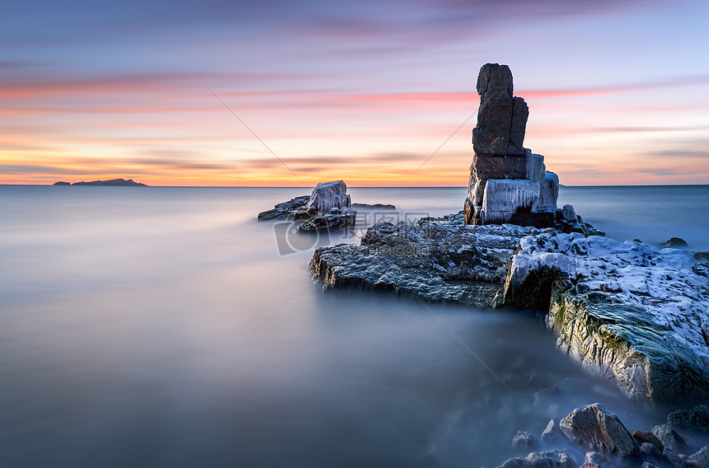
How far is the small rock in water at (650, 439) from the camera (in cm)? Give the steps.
Edge pixels: (632, 433), (663, 445)
Actual size ~ 26.7 cm
Size in the image = sqrt((663 - 632)**2 + (445 - 433)**2) = 33 px
Focal length ~ 380 px
Depth = focal length * actual size / size in the image = 380 * 26.7 / 33 = 307.5 cm
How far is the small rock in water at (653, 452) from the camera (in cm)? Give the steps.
Edge pixels: (640, 444), (664, 465)
Actual size ~ 24.2 cm
Size in the image = sqrt((664 - 640)**2 + (465 - 444)**2) = 32 px
Depth = focal length * actual size / size in the image = 380 * 24.2 / 32 = 287.4 cm
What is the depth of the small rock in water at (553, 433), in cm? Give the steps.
Edge pixels: (540, 437), (566, 437)
Actual size ~ 22.7 cm
Size in the image = 566 - 540 = 26 px
Depth = focal length * actual size / size in the image = 380 * 22.7 / 26 = 331.8 cm
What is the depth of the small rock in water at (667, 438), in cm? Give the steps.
Edge pixels: (659, 424), (682, 453)
Actual size ~ 29.9 cm
Size in the image = sqrt((682 - 659)**2 + (453 - 424)**2) = 37 px
Depth = focal length * actual size / size in the image = 380 * 29.9 / 37 = 307.1 cm
